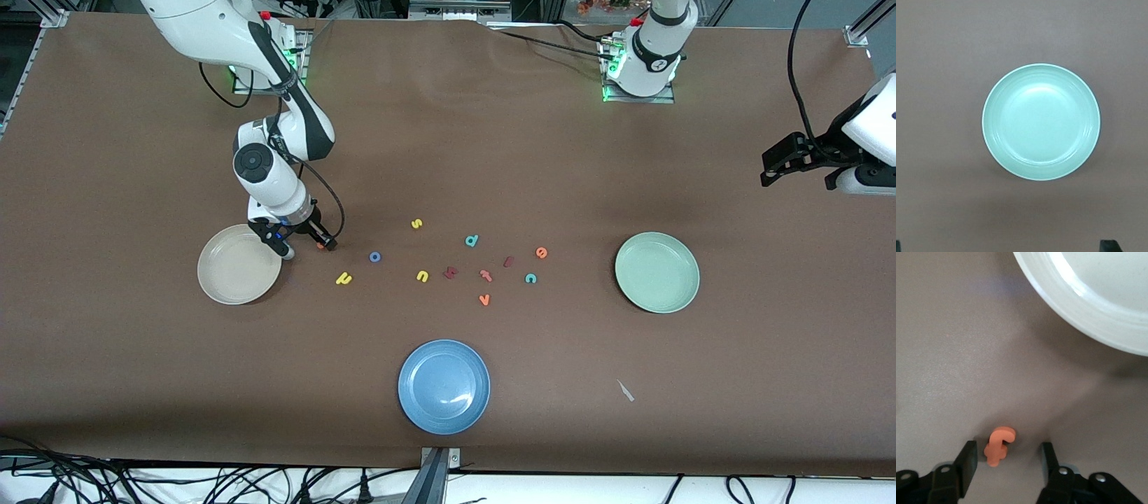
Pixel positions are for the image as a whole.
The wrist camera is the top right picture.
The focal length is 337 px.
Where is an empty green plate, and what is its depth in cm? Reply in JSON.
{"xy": [1041, 121], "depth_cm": 57.8}
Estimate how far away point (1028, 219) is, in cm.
60.3
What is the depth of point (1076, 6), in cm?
56.6
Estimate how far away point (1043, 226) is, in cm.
60.3
